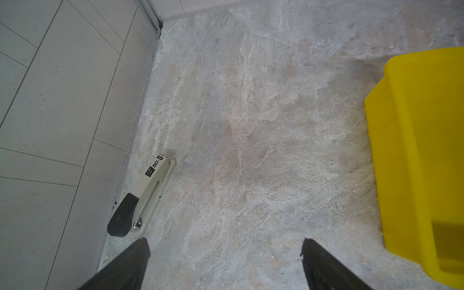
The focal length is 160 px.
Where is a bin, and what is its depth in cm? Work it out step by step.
Location: (414, 150)
Edges: (414, 53), (414, 261)
Span in pixels = 261 - 53 = 208 px
True span ≈ 22.9 cm
Depth = focal length * true span / span in pixels = 160 * 22.9 / 208 = 17.6 cm
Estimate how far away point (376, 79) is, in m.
0.277
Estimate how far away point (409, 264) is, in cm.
20.6
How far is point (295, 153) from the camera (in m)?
0.277
